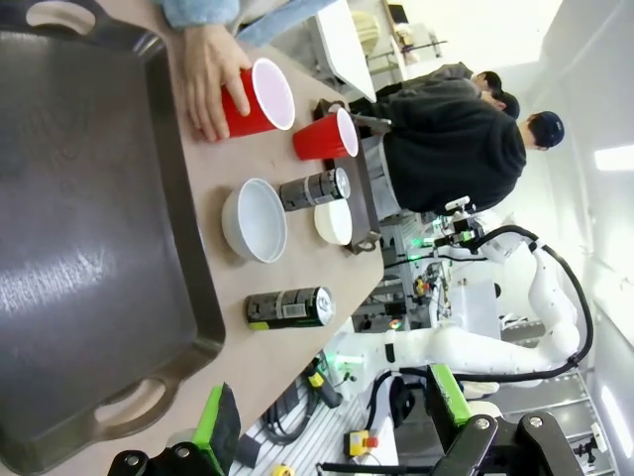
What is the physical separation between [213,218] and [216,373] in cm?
19.7

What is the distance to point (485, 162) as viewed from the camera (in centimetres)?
109.7

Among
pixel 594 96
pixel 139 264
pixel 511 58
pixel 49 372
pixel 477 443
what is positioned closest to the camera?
pixel 477 443

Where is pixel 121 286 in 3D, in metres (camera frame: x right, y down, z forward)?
(-0.183, 0.039, 0.316)

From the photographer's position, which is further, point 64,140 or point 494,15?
point 494,15

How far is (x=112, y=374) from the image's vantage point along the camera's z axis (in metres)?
0.290

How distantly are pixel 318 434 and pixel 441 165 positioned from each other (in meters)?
0.944

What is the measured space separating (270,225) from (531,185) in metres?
4.895

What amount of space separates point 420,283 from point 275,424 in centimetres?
210.6

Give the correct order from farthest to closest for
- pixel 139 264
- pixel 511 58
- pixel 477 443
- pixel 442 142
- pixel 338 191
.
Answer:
1. pixel 511 58
2. pixel 442 142
3. pixel 338 191
4. pixel 139 264
5. pixel 477 443

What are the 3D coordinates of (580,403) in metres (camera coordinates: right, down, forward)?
(3.336, 1.936, 3.217)

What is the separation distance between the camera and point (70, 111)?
0.274 m

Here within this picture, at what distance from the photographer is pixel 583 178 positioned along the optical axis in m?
3.175

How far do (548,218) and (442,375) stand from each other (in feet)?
17.305

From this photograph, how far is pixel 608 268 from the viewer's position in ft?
9.357

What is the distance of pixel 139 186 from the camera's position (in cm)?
34.7

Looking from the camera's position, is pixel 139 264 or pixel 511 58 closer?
pixel 139 264

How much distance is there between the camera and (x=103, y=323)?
290 mm

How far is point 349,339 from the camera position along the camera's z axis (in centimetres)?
105.5

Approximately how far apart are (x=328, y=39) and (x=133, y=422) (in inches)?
50.99

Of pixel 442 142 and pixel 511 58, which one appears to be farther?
pixel 511 58

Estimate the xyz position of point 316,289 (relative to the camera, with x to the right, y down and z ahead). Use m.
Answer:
(0.009, 0.054, 0.445)

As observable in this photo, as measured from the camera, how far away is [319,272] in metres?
0.694
